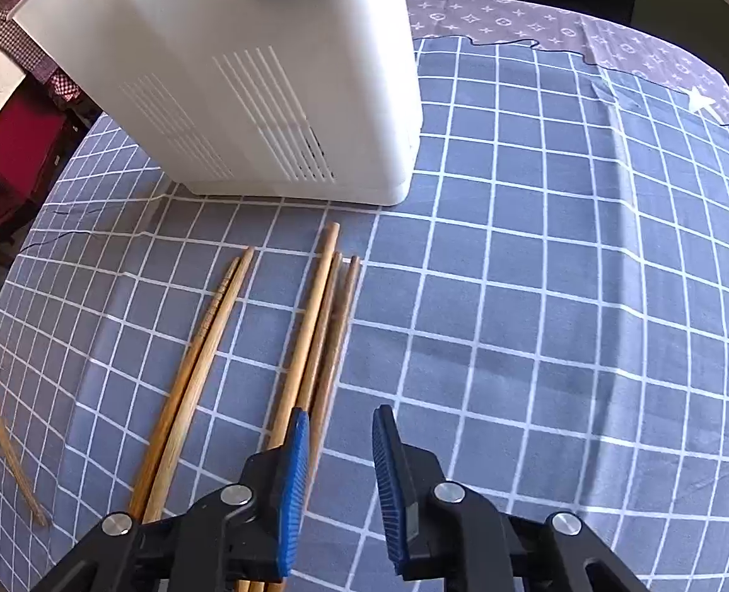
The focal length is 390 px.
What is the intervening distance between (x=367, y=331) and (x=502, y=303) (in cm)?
5.8

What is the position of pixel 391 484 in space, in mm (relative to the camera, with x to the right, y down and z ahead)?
(7, 44, 84)

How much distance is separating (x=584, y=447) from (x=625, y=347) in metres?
0.045

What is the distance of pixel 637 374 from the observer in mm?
131

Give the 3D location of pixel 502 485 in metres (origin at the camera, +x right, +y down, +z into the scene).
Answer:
(0.054, 0.070, 0.127)

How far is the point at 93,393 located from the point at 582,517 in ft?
0.823

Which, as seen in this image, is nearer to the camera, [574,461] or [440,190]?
[574,461]

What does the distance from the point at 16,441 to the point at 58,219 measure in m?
0.188

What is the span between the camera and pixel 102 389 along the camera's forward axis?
17.8 centimetres

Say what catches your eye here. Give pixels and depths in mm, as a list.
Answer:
- bin (263, 70): 110 mm

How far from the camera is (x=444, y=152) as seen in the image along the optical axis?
7.48 inches

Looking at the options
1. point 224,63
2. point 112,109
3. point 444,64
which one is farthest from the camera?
point 444,64

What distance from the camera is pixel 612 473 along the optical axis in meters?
0.119

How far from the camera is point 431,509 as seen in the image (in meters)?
0.074

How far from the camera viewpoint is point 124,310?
19.4 centimetres

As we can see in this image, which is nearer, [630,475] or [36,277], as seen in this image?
[630,475]

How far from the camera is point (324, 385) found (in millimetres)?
152

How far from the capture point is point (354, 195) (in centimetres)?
17.7
